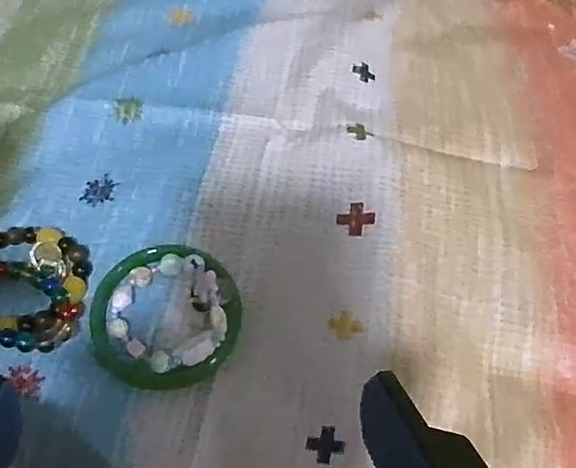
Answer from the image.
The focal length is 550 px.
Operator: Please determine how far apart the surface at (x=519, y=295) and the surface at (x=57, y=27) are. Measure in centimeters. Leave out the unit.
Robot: 36.7
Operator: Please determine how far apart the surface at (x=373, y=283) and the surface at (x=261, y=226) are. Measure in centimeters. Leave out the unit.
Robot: 6.4
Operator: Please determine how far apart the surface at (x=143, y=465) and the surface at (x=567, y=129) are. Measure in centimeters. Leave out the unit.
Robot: 32.8
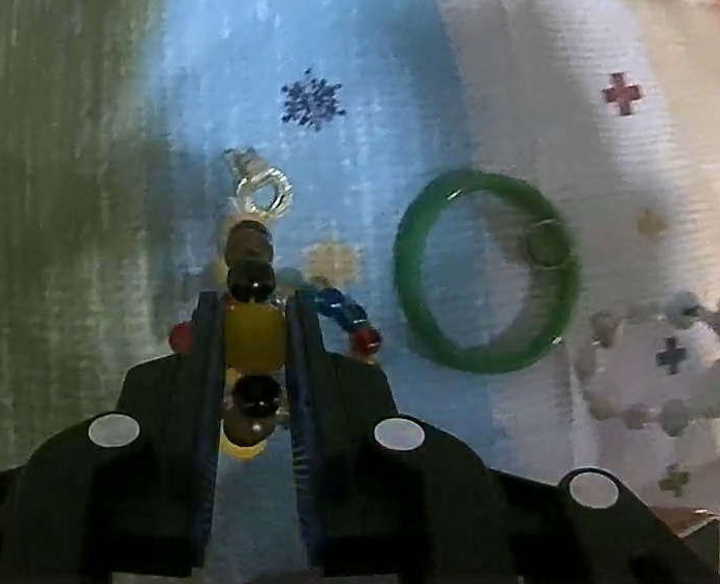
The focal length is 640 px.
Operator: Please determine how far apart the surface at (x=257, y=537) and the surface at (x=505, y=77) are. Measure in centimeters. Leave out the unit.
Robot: 19.3
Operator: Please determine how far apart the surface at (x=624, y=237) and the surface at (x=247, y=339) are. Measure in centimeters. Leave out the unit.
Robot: 19.1
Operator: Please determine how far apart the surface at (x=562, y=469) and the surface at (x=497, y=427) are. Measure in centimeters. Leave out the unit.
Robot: 3.7
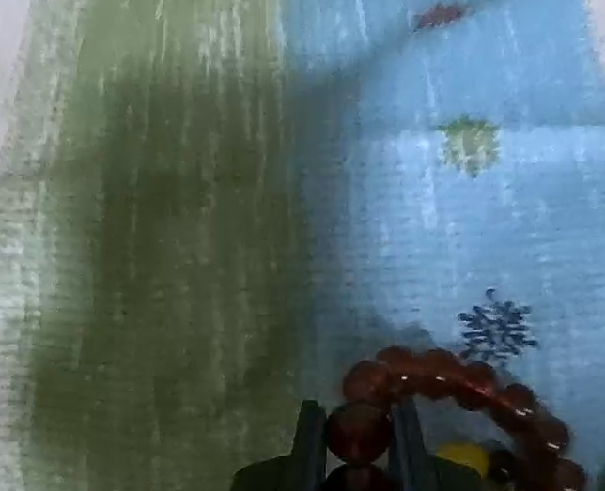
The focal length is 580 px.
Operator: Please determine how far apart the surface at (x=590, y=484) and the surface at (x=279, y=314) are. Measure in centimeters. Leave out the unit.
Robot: 10.2
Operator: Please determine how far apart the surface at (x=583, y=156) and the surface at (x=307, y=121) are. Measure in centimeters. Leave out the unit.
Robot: 9.1
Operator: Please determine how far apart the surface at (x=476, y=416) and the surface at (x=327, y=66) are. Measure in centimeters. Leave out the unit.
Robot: 12.4
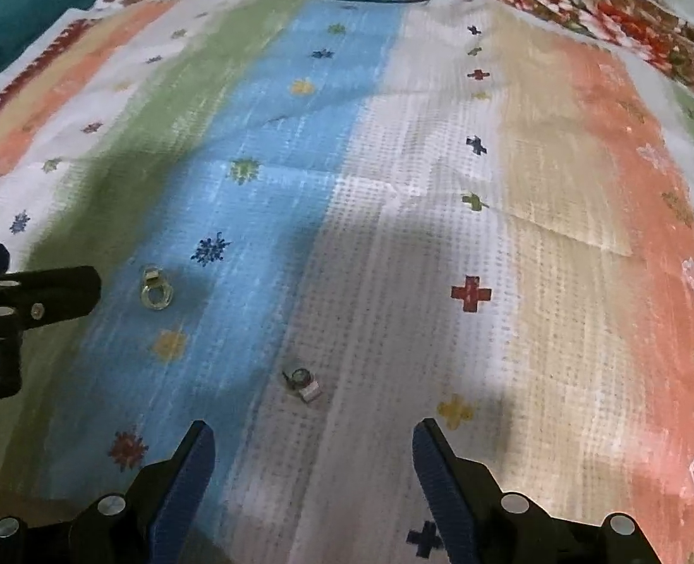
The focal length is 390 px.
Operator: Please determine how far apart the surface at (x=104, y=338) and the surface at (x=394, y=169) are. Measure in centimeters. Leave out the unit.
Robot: 19.5
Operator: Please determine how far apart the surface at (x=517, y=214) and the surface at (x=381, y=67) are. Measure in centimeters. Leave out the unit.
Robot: 18.4
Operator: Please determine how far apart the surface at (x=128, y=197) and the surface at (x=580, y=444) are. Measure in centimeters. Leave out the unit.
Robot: 30.7
